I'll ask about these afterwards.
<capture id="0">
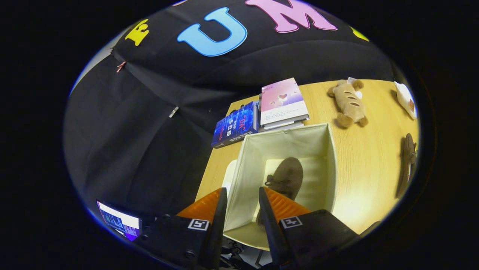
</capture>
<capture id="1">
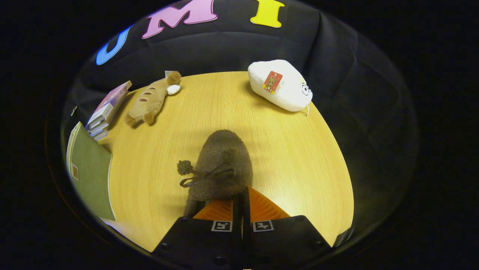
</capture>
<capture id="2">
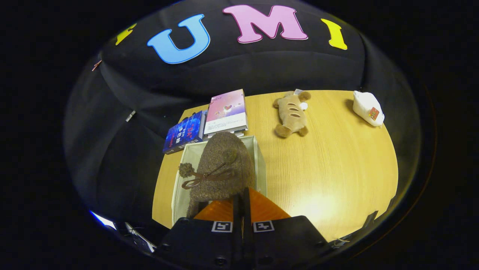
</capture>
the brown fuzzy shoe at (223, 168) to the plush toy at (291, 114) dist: 35.7 cm.
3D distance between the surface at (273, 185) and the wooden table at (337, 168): 22.6 cm.
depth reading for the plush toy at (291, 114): 40.5 cm.
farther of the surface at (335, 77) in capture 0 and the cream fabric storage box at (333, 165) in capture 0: The surface at (335, 77) in capture 0.
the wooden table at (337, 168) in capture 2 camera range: 30.7 cm.
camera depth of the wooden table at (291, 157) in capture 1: 24.4 cm.
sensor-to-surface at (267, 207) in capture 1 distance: 9.5 cm.
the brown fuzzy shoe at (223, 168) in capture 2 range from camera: 14.4 cm.
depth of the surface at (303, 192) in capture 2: 30.8 cm.
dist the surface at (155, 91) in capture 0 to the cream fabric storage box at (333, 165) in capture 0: 109.8 cm.
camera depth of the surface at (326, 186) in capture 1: 20.2 cm.
